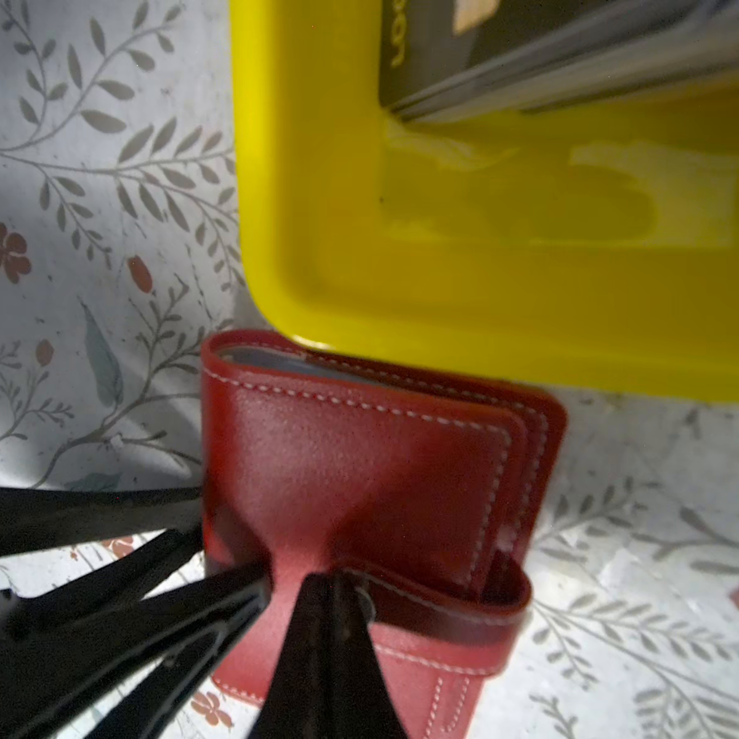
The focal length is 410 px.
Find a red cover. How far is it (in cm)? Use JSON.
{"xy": [382, 475], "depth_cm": 8.4}
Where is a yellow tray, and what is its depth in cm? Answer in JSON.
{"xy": [702, 247], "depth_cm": 7.1}
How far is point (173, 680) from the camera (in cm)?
9.4
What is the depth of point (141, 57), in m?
0.093
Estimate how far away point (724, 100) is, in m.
0.065
